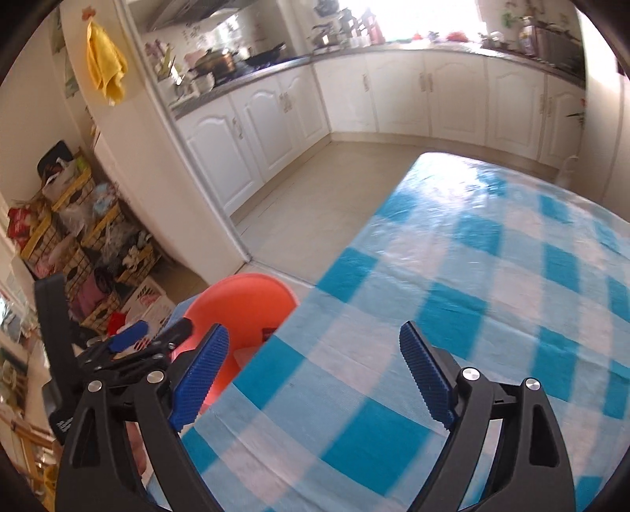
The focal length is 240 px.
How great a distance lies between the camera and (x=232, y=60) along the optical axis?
1082mm

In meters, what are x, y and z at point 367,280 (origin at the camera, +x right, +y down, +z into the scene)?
(0.046, 0.018, 0.217)

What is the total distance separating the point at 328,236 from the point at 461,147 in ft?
3.829

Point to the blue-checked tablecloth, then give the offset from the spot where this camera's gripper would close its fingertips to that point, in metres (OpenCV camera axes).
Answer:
[491, 275], offset (0.161, -0.023, 0.054)

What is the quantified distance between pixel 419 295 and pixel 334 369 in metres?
0.093

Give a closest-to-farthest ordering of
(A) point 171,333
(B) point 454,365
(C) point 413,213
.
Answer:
1. (B) point 454,365
2. (A) point 171,333
3. (C) point 413,213

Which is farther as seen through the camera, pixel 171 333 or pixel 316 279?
pixel 316 279

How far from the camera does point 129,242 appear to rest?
98.5 cm

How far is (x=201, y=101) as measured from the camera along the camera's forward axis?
90.8 centimetres

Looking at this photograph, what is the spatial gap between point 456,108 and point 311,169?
43.83 inches

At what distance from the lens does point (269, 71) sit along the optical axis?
1146 millimetres

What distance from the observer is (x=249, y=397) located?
16.6cm

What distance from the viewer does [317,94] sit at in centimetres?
156.1

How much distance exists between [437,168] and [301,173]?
4.717ft

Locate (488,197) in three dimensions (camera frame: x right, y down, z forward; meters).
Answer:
(0.223, -0.083, 0.251)

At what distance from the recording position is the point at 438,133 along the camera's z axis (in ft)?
4.463

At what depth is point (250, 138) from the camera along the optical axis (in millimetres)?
1253

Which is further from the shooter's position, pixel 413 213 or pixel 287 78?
pixel 287 78
